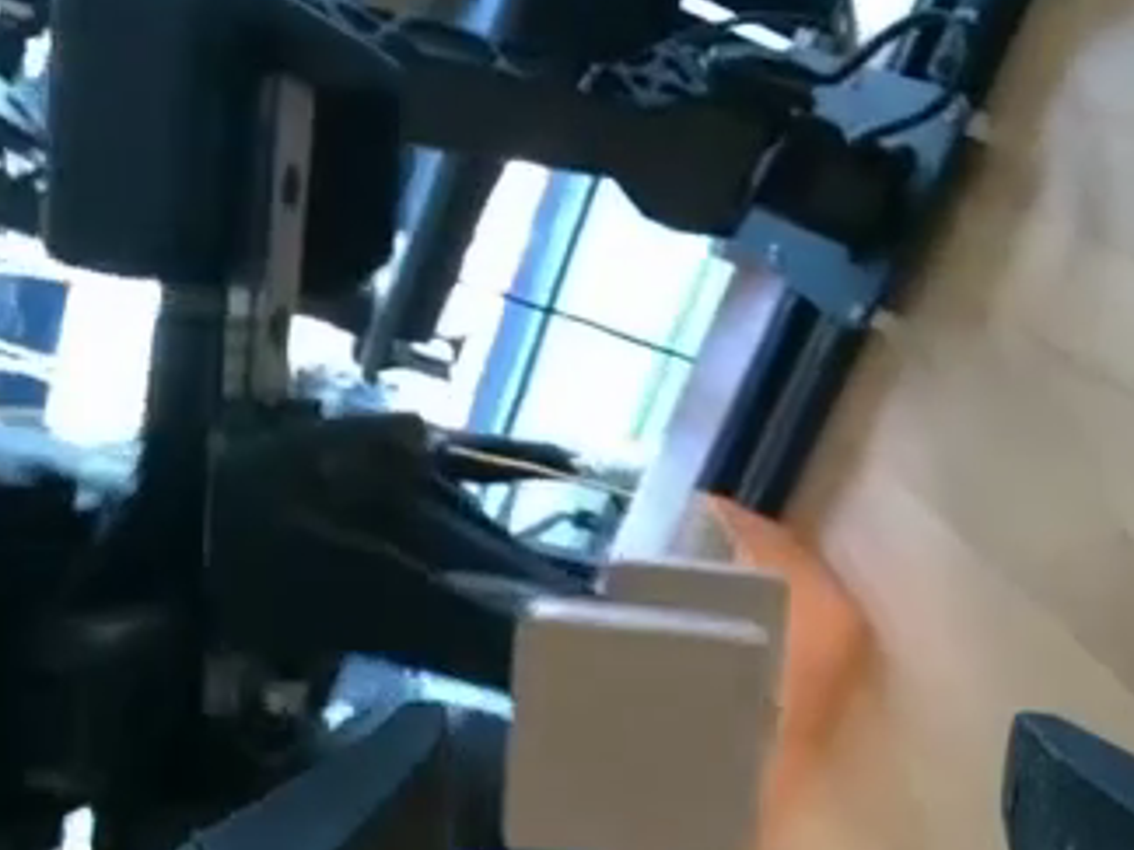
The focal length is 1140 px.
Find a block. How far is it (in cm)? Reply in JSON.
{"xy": [642, 729], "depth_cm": 15.5}
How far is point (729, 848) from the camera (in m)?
0.153
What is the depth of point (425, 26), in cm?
46.7
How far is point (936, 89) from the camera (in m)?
0.595
